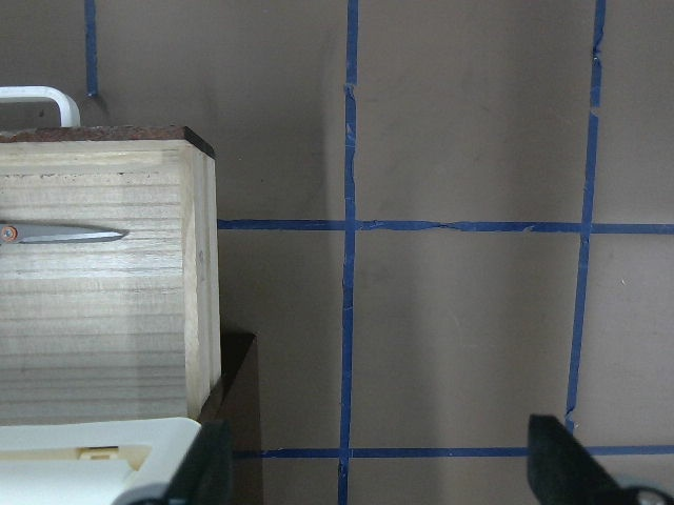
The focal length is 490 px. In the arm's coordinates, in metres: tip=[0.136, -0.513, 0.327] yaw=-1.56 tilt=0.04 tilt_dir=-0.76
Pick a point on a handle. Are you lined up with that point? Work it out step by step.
Handle: at (15, 94)
Where the gripper would land: (344, 288)
Gap right in the picture ≈ -0.225 m
Gap up in the picture ≈ 0.158 m
Picture right, in the arm's axes = (cos(yaw), sin(yaw)) = (cos(-1.56), sin(-1.56)) = (0.011, -1.000)
Picture up, in the arm's axes = (-sin(yaw), cos(yaw)) = (1.000, 0.011)
Move = gap right * picture right + gap up * picture up = -0.225 * (0.011, -1.000) + 0.158 * (1.000, 0.011) = (0.156, 0.227) m
New position = tip + move = (0.136, -0.513) + (0.156, 0.227) = (0.292, -0.286) m
Distance to move = sqrt(0.156^2 + 0.227^2) = 0.275 m
Lined up (within 0.02 m)? 0.275 >= 0.02, so no
